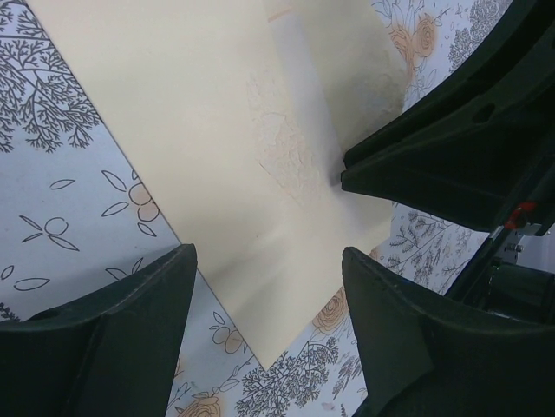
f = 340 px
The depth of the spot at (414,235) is 28 cm.
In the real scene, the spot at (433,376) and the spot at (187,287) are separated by 10 cm, point to point.
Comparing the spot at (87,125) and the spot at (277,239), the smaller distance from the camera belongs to the spot at (87,125).
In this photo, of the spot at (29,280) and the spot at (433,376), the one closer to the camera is the spot at (433,376).
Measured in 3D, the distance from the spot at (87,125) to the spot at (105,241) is 4 cm.
